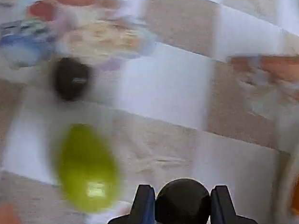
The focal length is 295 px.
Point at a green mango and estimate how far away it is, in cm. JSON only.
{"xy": [88, 168], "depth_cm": 15.5}
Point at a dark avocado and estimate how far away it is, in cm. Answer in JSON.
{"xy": [181, 216], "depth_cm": 11.5}
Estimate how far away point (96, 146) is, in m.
0.162
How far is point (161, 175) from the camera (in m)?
0.199
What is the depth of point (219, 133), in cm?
21.9
